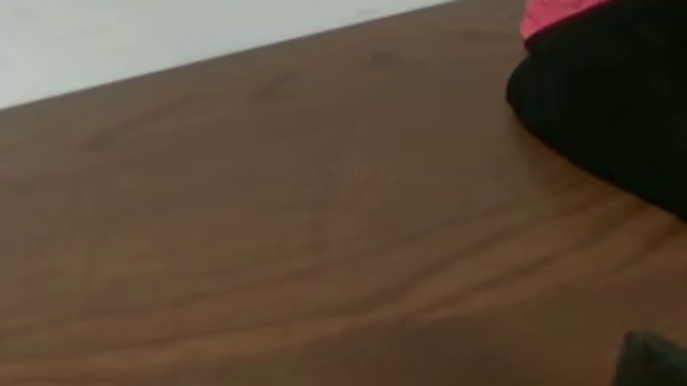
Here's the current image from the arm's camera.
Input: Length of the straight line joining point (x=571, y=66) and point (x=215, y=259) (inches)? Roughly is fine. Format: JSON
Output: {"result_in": 9}
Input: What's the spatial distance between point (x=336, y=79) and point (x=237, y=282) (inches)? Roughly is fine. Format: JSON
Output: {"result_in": 8}
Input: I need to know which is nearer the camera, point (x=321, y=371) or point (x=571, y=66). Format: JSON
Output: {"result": "point (x=321, y=371)"}
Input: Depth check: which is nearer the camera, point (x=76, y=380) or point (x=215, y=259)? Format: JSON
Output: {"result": "point (x=76, y=380)"}
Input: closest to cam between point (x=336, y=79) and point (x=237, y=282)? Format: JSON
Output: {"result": "point (x=237, y=282)"}
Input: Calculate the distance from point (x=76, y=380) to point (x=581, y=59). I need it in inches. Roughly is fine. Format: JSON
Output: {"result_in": 13}
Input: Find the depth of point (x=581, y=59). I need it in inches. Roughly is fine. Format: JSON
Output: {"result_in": 17}
